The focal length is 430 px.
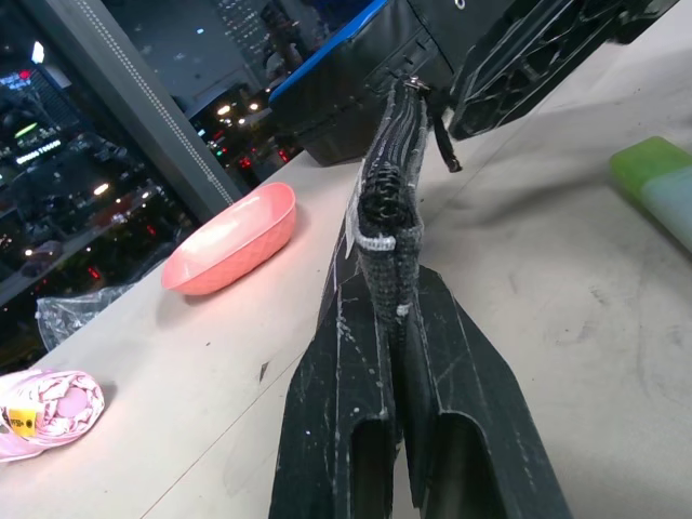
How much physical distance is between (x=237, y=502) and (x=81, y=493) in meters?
0.126

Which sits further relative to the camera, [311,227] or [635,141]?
[311,227]

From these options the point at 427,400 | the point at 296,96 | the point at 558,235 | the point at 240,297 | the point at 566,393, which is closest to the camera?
the point at 427,400

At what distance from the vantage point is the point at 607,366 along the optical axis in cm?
14.2

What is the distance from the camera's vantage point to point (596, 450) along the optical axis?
0.124m

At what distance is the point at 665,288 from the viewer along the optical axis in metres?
0.153

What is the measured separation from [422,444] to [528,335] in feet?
0.395

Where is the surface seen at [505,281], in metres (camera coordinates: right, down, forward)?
(0.072, 0.007, 0.199)

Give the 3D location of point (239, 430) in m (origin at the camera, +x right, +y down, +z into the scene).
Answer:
(-0.054, 0.082, 0.216)

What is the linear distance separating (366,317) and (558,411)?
0.326 ft

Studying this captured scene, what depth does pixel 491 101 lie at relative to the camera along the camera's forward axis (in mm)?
167

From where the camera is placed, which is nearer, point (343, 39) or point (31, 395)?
point (31, 395)

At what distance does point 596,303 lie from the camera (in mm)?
163

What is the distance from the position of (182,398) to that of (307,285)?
10.8cm

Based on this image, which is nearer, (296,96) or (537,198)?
(537,198)

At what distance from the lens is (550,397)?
14.3 cm

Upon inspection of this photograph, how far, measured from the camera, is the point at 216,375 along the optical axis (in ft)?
0.888

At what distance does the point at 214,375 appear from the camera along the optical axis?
272 mm

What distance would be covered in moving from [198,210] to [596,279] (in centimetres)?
80.2

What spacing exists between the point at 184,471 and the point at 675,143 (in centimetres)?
28.9

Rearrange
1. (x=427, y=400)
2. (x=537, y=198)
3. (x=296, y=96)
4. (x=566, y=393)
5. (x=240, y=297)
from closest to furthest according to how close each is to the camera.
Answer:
1. (x=427, y=400)
2. (x=566, y=393)
3. (x=537, y=198)
4. (x=240, y=297)
5. (x=296, y=96)

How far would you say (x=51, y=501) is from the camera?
252mm

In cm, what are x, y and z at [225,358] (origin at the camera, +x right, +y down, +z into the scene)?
(-8.0, 6.0, 28.3)
